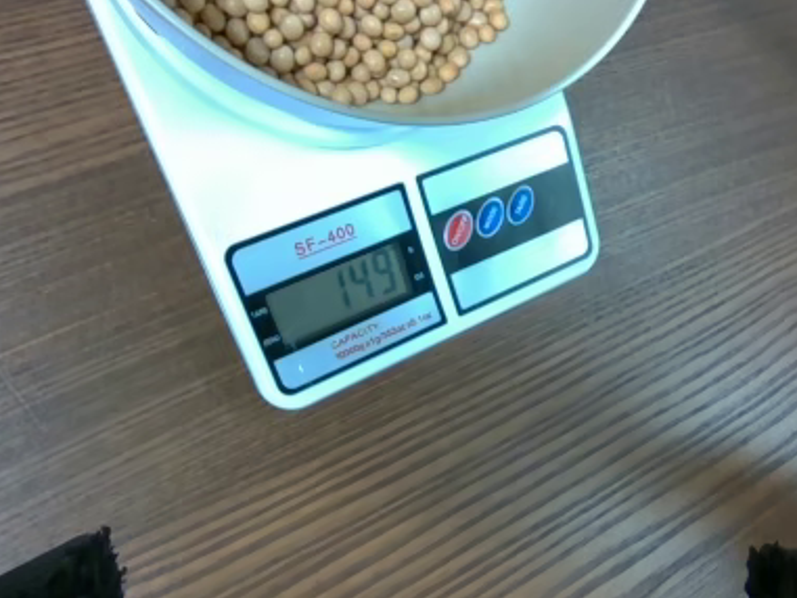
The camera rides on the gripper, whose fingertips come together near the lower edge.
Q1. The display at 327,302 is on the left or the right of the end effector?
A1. left

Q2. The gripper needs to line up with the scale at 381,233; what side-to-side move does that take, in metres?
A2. left by 0.025

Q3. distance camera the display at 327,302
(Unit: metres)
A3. 0.239

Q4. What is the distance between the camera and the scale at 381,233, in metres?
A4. 0.243

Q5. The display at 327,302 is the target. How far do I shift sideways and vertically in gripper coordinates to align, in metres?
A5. left by 0.043 and down by 0.022

